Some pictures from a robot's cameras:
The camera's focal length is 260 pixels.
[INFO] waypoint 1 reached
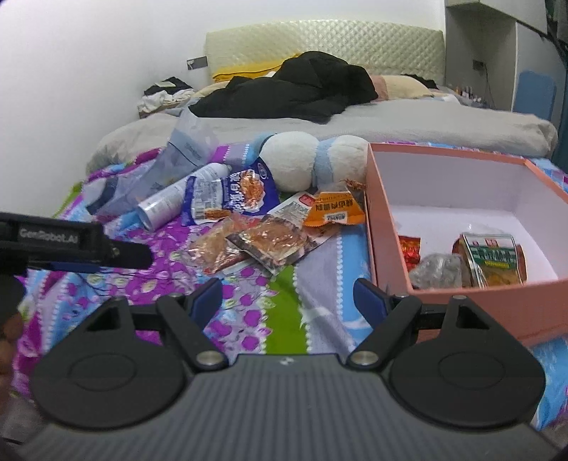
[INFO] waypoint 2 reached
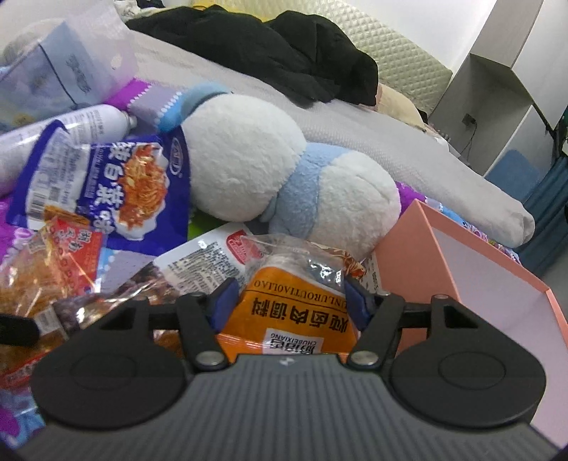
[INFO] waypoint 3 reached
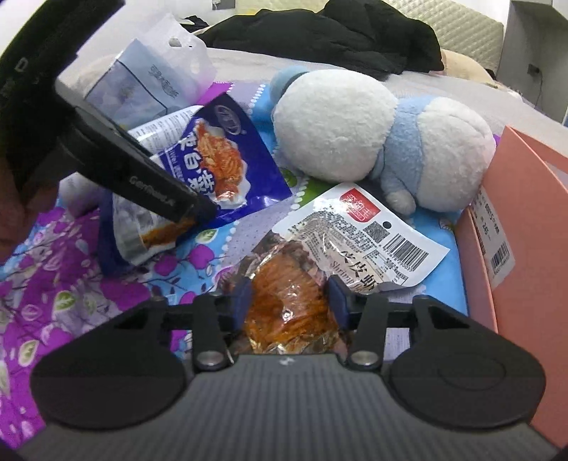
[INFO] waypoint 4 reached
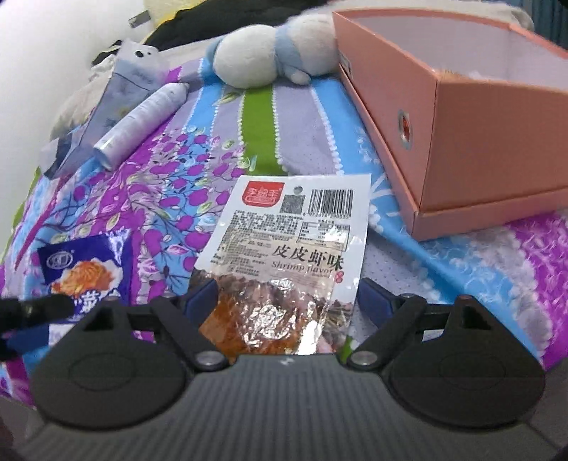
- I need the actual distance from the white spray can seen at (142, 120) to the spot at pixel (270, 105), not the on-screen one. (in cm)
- About 21.9 cm.
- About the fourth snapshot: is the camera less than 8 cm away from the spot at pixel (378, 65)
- No.
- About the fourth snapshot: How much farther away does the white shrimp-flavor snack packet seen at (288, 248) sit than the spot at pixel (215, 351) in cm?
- About 12.1 cm.
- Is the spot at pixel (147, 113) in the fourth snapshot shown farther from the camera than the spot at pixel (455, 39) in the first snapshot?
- No.
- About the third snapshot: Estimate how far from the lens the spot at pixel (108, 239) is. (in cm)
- About 16.7 cm.
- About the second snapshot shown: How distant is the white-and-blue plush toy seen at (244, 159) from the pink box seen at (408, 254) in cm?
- About 14.2 cm.
